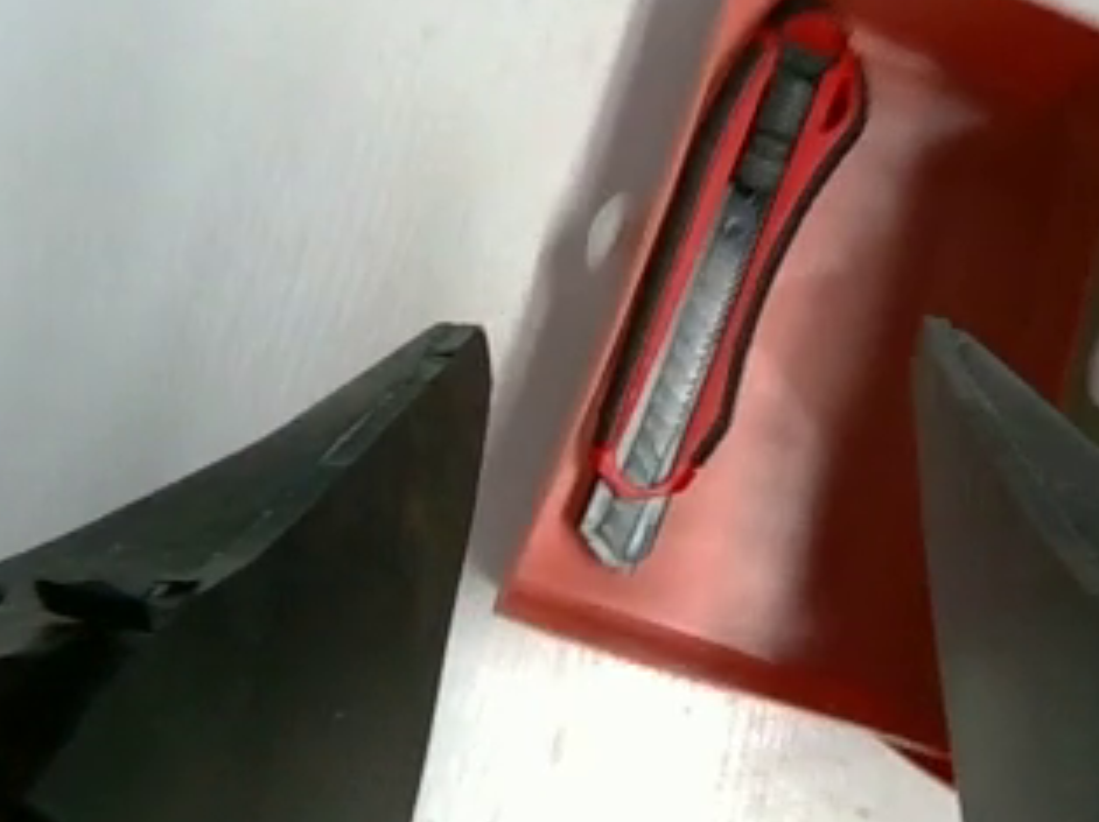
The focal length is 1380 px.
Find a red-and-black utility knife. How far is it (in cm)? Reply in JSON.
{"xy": [782, 117], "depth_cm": 36.8}
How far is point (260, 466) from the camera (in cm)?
10.2
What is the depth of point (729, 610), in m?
0.362
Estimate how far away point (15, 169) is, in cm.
34.3
